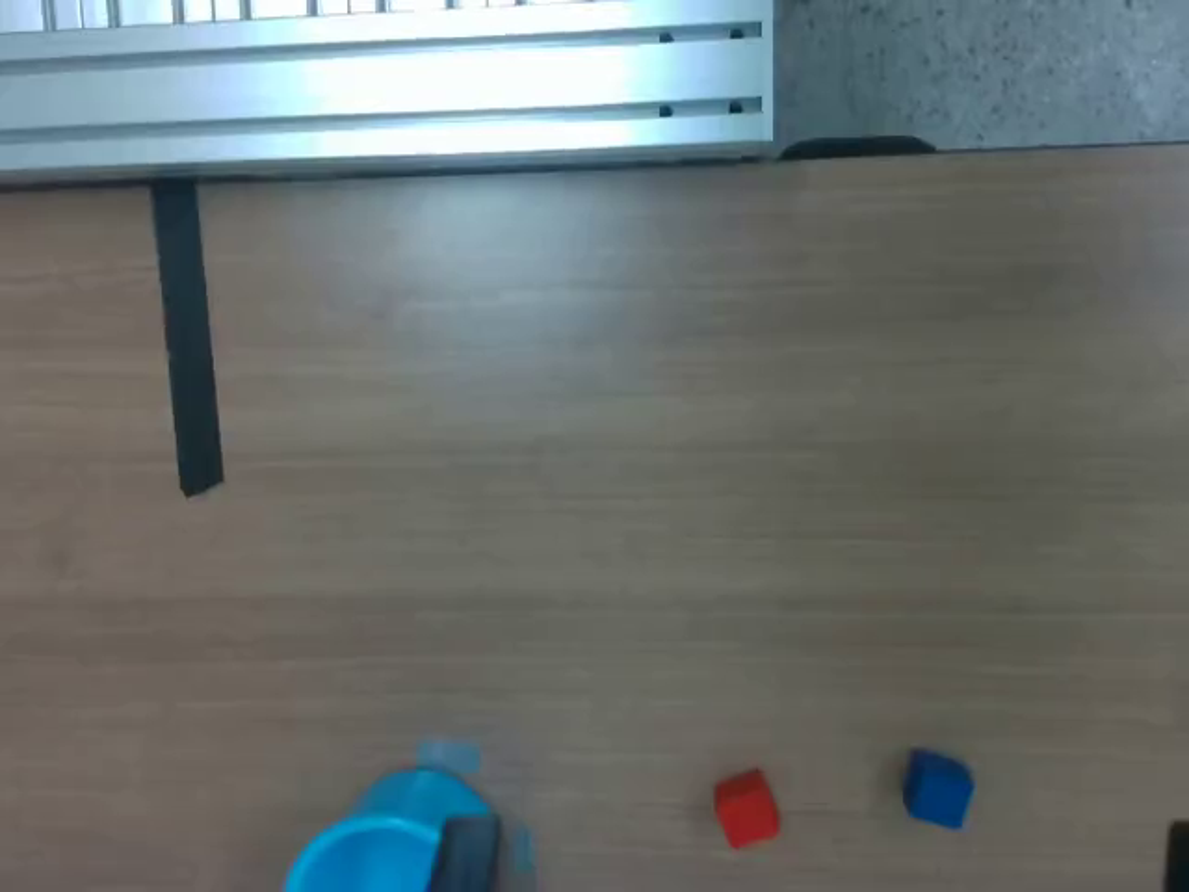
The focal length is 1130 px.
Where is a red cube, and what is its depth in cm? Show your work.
Location: (745, 803)
Endpoints: (720, 818), (773, 800)
Size in pixels = √((773 − 720)² + (818 − 800)²) = 56 px
True size ≈ 2.7 cm
Distance = focal length × true size ÷ size in pixels = 1130 × 2.7 ÷ 56 = 54.5 cm
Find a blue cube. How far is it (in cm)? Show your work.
Location: (939, 785)
Endpoints: (928, 822), (946, 758)
Size in pixels = √((946 − 928)² + (822 − 758)²) = 66 px
True size ≈ 3.2 cm
Distance = focal length × true size ÷ size in pixels = 1130 × 3.2 ÷ 66 = 54.8 cm
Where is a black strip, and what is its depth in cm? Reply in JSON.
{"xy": [175, 196], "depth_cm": 56.6}
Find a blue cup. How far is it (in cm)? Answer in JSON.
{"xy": [381, 850], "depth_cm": 60.2}
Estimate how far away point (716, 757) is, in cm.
58.6
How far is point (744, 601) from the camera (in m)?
0.572
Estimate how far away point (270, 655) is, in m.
0.599
